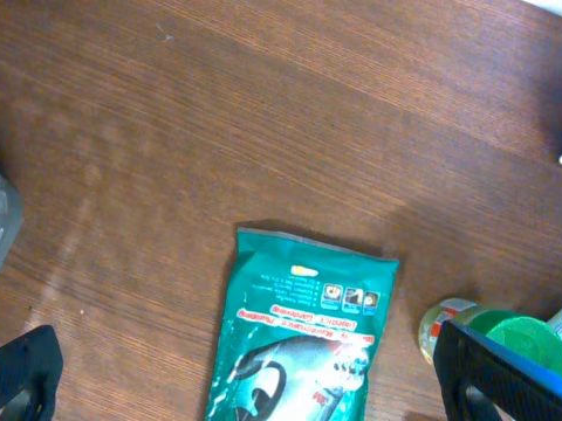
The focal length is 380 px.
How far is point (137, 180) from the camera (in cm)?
33.8
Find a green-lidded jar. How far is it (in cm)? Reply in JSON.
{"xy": [513, 329], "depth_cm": 25.6}
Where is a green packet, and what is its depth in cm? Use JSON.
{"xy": [310, 288], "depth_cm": 31.2}
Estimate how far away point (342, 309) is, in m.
0.310
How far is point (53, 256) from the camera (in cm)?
32.8
